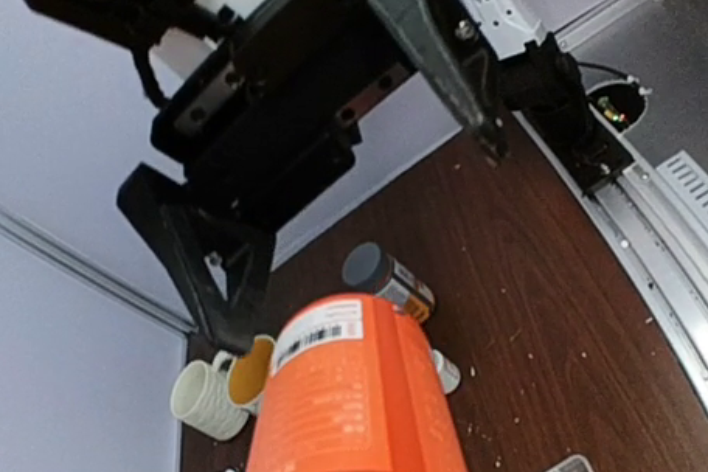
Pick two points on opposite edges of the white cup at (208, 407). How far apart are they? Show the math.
Actual size ≈ 12.1 cm
Edge pixels: (191, 362), (220, 440)
Size in pixels = √((220 − 191)² + (440 − 362)²) = 83 px
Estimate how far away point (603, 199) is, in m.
0.504
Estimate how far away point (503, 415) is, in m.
0.475
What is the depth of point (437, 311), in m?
0.593
